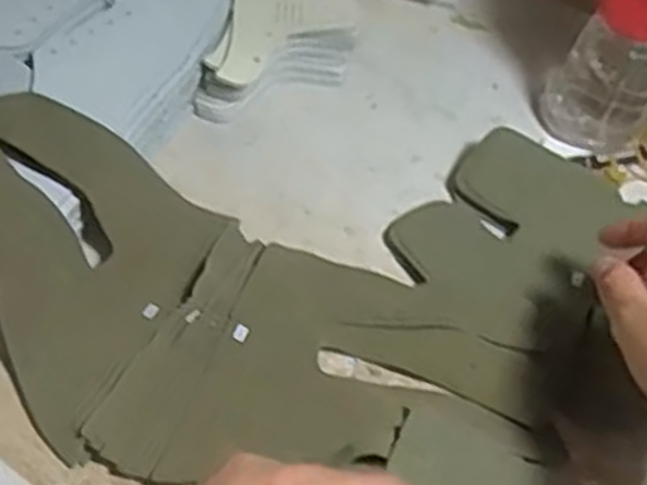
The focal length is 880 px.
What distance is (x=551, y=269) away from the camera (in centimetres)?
48.5

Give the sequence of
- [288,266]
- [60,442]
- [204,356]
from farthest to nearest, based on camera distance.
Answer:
[288,266], [204,356], [60,442]

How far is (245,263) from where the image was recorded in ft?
1.517

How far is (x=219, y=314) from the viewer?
0.435m

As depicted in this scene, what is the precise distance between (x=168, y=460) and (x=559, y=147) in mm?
311

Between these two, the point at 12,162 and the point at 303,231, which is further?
the point at 303,231

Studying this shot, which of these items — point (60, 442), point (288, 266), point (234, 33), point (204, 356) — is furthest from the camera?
point (234, 33)

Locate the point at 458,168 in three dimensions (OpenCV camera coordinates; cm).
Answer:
(7.7, -4.2, 53.4)

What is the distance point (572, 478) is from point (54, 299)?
258mm

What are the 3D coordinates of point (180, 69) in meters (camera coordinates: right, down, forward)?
(-0.084, -0.102, 0.517)

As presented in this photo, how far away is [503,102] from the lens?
1.927 ft

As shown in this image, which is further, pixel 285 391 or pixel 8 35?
pixel 8 35

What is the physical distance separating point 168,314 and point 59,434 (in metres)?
0.084

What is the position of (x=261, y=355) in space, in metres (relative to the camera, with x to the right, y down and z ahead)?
(-0.030, 0.055, 0.426)

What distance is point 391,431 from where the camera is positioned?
1.309 ft

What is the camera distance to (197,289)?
17.22 inches

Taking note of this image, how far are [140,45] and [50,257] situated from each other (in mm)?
159

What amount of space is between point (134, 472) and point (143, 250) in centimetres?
12.2

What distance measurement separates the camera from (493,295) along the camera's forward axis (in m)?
0.471

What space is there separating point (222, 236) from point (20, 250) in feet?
0.354

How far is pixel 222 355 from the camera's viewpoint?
42.5cm

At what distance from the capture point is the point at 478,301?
46.8 cm

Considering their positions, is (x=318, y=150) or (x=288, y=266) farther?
(x=318, y=150)
